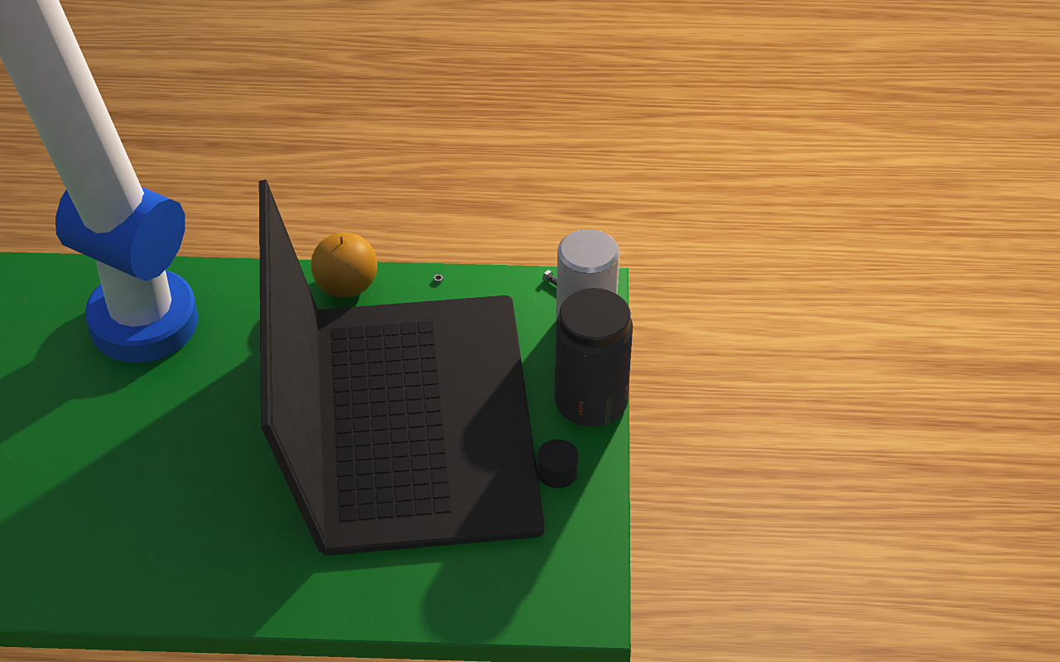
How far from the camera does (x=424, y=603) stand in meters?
1.71

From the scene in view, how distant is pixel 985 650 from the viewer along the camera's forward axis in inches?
100.97

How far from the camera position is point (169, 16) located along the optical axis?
3576 millimetres

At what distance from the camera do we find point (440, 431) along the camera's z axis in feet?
6.04

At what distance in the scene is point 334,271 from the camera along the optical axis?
6.364ft

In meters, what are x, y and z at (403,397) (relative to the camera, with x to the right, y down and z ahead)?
(-0.134, 0.071, 1.871)

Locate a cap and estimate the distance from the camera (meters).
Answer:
(557,463), 1.791 meters

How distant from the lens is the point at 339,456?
1817 millimetres

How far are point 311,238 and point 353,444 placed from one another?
1357 mm

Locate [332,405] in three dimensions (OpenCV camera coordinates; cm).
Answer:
(-20.9, 7.9, 186.4)

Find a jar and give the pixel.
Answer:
[593,357]

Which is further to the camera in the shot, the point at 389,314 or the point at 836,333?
the point at 836,333

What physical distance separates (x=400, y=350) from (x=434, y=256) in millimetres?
1202

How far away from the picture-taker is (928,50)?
3.51 m

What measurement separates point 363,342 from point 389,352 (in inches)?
1.29

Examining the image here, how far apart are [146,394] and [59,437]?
10.2 centimetres

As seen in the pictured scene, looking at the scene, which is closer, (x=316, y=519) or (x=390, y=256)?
(x=316, y=519)

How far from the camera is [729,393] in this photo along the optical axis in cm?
289.7
